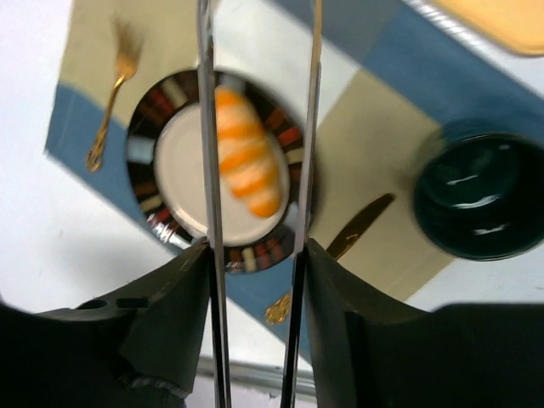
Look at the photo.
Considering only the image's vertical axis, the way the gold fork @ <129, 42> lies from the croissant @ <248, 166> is up.
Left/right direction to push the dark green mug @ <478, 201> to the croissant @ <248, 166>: left.
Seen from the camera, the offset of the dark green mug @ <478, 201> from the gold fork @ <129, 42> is 32.6 cm right, 16.8 cm down and 6.3 cm back.
